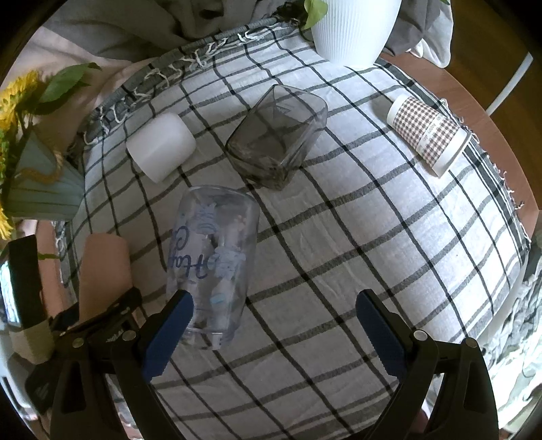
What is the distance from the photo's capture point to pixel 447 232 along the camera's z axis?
0.584 feet

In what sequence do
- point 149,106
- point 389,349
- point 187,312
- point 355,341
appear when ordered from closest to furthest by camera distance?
point 389,349, point 187,312, point 355,341, point 149,106

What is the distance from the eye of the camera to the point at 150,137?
6.70 inches

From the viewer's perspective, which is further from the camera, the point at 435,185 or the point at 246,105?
the point at 246,105

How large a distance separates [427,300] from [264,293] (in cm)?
17.3

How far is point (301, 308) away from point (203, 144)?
0.712 ft

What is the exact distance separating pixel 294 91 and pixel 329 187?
10.4 centimetres

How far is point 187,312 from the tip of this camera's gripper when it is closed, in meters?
0.057

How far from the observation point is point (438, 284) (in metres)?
0.169

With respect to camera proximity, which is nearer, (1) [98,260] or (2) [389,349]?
(2) [389,349]

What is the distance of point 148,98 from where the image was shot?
264 millimetres

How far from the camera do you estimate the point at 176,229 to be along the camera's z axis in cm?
14.2

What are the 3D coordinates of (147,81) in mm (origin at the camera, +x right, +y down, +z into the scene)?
(-222, -266, 242)

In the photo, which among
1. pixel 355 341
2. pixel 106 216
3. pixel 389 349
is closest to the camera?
pixel 389 349

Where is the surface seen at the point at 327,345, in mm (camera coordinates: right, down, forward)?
(51, 107, 173)

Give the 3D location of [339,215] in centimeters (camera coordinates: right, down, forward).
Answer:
(6.4, -1.7, 19.6)

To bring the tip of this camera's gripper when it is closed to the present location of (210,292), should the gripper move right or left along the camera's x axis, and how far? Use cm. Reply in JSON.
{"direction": "left", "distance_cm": 4.4}

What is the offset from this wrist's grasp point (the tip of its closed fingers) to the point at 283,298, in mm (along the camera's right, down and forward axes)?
(7, 24, 57)

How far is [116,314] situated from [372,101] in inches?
14.64

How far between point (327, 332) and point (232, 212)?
138 millimetres

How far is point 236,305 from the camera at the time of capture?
14.6 centimetres

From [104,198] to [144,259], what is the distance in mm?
137

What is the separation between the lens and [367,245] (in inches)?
7.38

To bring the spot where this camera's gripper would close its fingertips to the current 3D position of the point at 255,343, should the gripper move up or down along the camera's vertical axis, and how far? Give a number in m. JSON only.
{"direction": "down", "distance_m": 0.070}

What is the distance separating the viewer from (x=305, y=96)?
0.551 ft

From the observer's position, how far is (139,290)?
18.4 cm

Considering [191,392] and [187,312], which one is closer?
[187,312]
